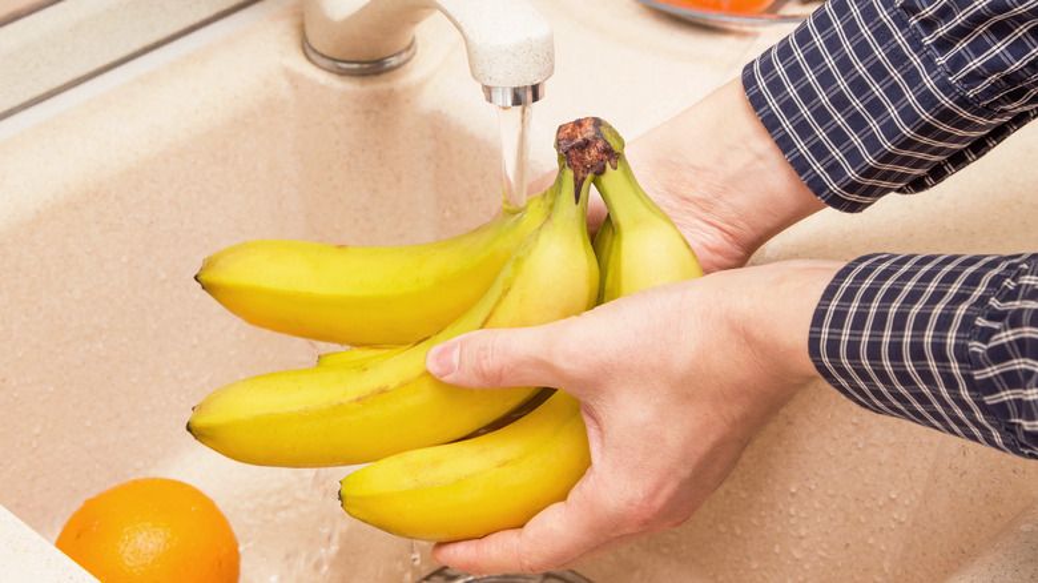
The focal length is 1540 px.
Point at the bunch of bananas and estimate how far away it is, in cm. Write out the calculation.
Position in the image: (415, 313)
Opposite edges: (240, 461), (667, 217)
Size in pixels = sqrt((667 - 240)^2 + (461 - 217)^2) = 492 px
Physical size: about 19.5 cm
Distance = focal length * physical size / size in pixels = 1540 * 19.5 / 492 = 61.0 cm
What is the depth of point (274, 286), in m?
0.630
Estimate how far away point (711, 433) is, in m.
0.600
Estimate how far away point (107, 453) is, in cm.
78.2
